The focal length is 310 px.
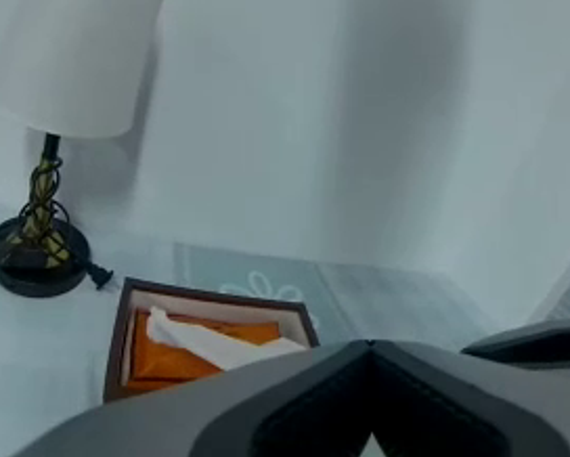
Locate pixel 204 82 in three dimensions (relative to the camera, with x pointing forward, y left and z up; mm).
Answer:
(422, 119, 197)

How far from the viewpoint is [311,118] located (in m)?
0.490

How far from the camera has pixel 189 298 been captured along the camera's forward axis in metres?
0.336

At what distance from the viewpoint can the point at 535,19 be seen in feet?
1.510

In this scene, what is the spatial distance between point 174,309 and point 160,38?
327 millimetres

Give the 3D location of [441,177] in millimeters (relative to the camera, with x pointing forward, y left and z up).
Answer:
(644, -348, 114)

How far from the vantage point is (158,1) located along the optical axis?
0.260 m

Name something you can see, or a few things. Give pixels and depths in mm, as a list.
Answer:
- tissue box [212, 344]: 278 mm

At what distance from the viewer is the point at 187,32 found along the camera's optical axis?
14.91 inches

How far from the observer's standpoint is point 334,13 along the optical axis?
0.401 metres

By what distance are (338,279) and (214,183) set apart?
30.8 cm

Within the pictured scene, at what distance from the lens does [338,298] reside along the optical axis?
1.916ft

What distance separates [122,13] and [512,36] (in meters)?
0.694

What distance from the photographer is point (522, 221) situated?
0.670 metres

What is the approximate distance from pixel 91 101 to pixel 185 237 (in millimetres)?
316

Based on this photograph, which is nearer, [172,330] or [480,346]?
[480,346]

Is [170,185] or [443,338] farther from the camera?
[443,338]

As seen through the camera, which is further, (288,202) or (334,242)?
(334,242)
